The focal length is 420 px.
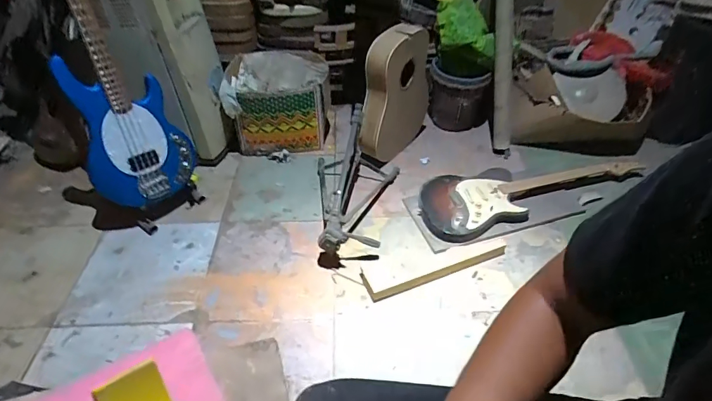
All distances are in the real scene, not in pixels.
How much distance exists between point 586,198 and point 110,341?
1.624 m

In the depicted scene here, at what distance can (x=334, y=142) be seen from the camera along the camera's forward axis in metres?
1.782

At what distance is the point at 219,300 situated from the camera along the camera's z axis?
1.225 meters

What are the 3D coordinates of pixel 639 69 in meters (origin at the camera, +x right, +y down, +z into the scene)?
(1.176, -0.543, 1.739)

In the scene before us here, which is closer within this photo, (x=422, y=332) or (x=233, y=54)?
(x=422, y=332)

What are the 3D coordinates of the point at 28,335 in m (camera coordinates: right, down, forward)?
(-0.899, 0.371, 1.150)

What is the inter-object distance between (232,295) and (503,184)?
1.015 meters

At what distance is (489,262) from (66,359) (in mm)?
1232

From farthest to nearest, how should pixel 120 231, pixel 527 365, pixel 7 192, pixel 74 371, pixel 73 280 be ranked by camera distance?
pixel 7 192
pixel 120 231
pixel 73 280
pixel 74 371
pixel 527 365

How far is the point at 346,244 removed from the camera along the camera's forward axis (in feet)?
4.329

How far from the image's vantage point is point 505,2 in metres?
1.617

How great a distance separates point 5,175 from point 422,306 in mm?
1665

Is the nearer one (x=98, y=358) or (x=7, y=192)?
(x=98, y=358)

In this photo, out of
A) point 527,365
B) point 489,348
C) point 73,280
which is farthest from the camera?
point 73,280

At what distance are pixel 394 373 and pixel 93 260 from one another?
3.306 ft

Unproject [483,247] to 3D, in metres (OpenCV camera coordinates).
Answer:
(0.413, 0.153, 1.363)

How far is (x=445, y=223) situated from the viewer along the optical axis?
139.9cm

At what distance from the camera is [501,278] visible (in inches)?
51.52

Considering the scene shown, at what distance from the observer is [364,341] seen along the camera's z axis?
1.174 m

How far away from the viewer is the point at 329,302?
1236 mm

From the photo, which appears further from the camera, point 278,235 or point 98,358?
point 278,235

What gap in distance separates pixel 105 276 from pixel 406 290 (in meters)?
0.937

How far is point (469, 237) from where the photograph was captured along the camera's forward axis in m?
1.378
